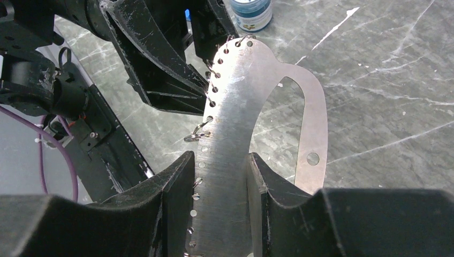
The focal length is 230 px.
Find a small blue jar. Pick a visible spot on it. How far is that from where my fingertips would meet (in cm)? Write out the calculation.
Where the fingertips would meet: pixel (222, 156), depth ~ 14.9 cm
Small blue jar: pixel (252, 13), depth ~ 35.8 cm
Forward = object depth - fingertip depth = 35.8 - 14.9 = 20.9 cm
Right of the fingertips ~ 3.9 cm
Down from the fingertips ~ -19.5 cm
Straight-line distance = sqrt(forward**2 + right**2 + down**2) = sqrt(20.9**2 + 3.9**2 + (-19.5)**2) = 28.8 cm
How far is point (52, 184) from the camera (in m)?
0.435
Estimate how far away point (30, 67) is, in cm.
33.1
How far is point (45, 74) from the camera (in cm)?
34.9
